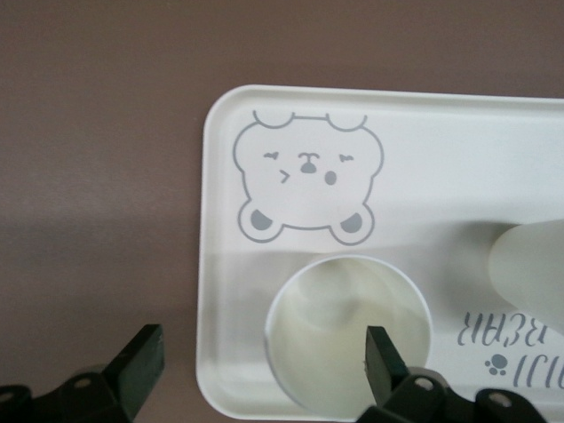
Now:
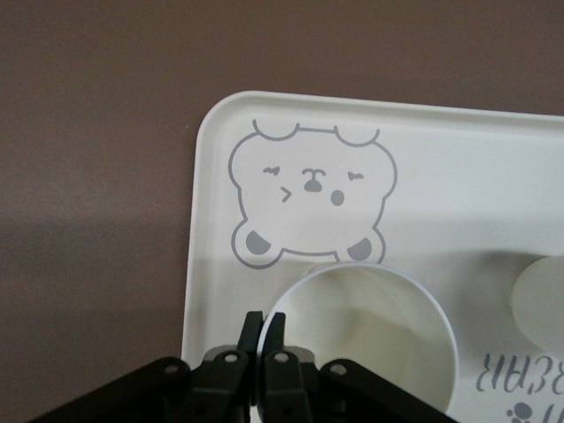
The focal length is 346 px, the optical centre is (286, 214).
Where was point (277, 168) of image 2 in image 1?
[276, 153]
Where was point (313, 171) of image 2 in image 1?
[308, 155]
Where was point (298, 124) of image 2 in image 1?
[294, 113]
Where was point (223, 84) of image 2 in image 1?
[225, 79]
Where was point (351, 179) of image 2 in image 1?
[342, 160]
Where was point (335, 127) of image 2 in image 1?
[326, 115]
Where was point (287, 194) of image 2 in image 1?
[285, 176]
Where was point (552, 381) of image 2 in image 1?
[525, 335]
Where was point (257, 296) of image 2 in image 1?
[261, 267]
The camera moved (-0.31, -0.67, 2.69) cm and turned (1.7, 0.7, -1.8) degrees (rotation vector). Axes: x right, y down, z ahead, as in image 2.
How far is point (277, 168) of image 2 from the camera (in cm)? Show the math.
In image 1: (276, 153)
Lens distortion: small
Without the rotation = (276, 153) rotated by (-1.7, -0.7, 1.8) degrees = (274, 163)
Shift in y = 163 − 168 = -5 px, too small to triangulate
Depth ≈ 21.1 cm
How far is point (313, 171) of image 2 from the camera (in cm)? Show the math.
In image 1: (308, 155)
Lens distortion: small
Without the rotation = (308, 155) rotated by (-1.7, -0.7, 1.8) degrees = (305, 166)
Shift in x = 305 − 313 = -8 px, too small to triangulate
Depth ≈ 21.2 cm
